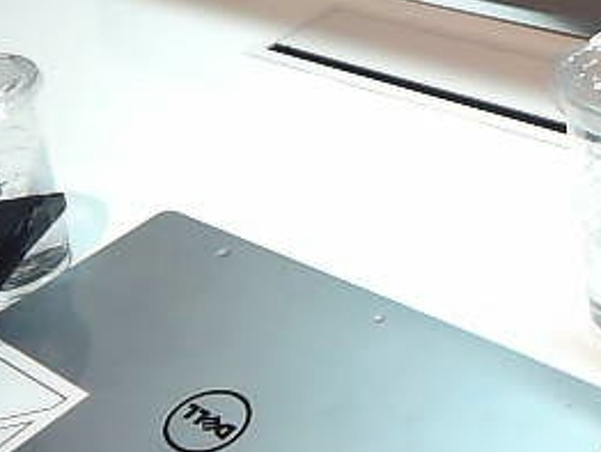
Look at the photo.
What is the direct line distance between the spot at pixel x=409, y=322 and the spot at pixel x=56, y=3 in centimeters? 65.8
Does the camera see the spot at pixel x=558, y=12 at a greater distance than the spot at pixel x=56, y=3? No
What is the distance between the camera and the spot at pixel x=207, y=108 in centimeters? 81.4
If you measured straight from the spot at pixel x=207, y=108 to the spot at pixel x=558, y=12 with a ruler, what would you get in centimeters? 29.3
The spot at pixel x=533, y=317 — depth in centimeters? 55.0
